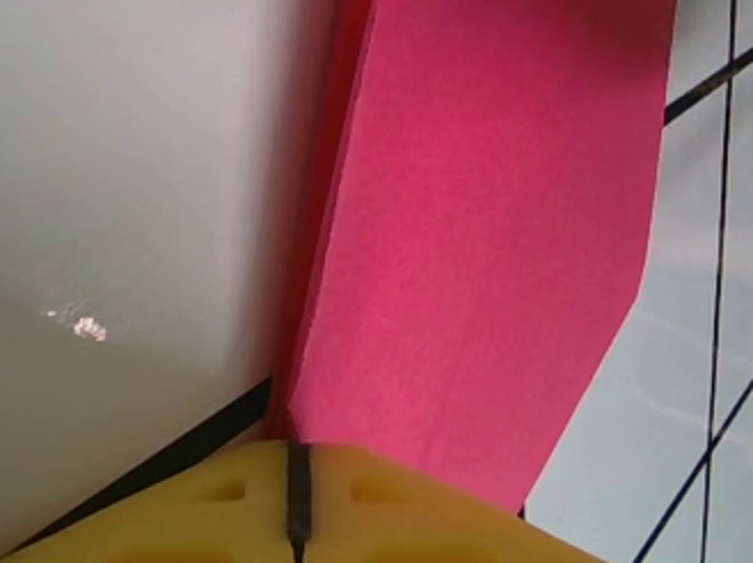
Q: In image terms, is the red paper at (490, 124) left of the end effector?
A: No.
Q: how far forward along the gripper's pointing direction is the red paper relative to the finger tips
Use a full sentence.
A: The fingertips would draw level with the red paper after a forward move of 3.9cm.
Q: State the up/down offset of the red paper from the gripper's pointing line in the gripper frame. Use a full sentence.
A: Seen from the wrist camera, the red paper sits off the gripper axis vertically, at 2.4cm up.
